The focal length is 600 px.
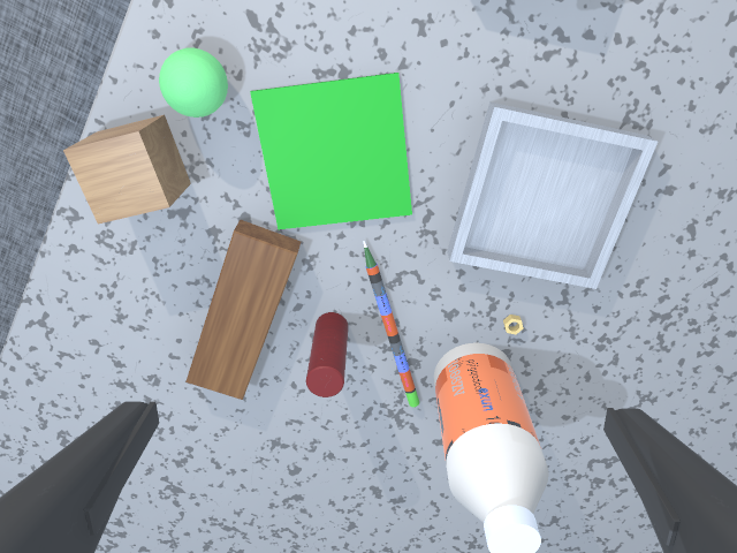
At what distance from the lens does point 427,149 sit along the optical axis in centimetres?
39.8

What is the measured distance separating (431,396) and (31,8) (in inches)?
42.15

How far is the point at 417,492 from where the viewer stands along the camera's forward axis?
535 millimetres

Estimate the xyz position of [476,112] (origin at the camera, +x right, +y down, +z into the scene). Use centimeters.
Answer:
(6.9, -10.6, 38.7)

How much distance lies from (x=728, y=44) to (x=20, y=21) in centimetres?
117.6

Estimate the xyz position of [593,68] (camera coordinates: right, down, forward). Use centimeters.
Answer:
(14.0, -13.0, 37.4)

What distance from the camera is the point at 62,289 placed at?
44.8 cm

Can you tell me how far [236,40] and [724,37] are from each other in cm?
29.8

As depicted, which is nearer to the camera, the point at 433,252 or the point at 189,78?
the point at 189,78

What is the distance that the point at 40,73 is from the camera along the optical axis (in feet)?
3.743

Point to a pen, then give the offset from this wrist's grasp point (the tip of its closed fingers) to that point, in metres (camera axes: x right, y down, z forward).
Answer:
(390, 327), offset (0.014, 0.009, 0.321)

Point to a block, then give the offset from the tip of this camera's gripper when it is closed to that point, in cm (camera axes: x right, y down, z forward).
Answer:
(242, 309), offset (-9.2, -0.6, 29.9)

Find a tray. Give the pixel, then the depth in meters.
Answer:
(547, 195), 0.408 meters

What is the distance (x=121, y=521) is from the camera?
555 millimetres

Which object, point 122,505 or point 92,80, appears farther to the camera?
point 92,80

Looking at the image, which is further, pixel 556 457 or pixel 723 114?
pixel 556 457

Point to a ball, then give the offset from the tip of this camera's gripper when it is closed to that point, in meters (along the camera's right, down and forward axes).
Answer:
[192,82], offset (-0.103, -0.141, 0.214)

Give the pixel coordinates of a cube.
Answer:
(129, 169)

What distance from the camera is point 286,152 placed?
39.6 cm

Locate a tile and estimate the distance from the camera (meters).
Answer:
[334, 150], 0.395 meters

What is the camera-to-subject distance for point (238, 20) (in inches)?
14.32

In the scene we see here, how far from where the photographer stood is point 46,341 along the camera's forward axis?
468 millimetres
